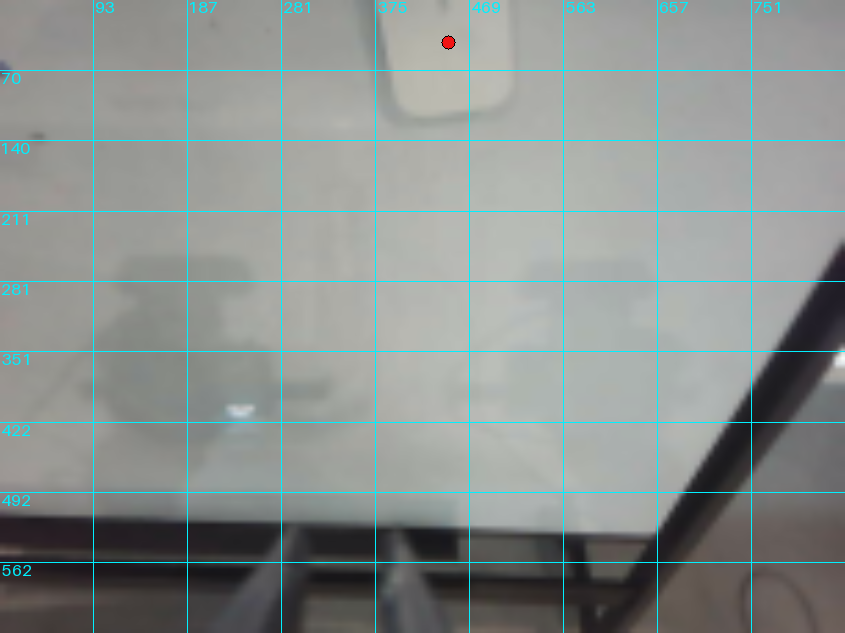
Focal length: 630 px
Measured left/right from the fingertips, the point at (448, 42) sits 2.4 cm right.
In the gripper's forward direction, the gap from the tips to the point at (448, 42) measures 29.3 cm.
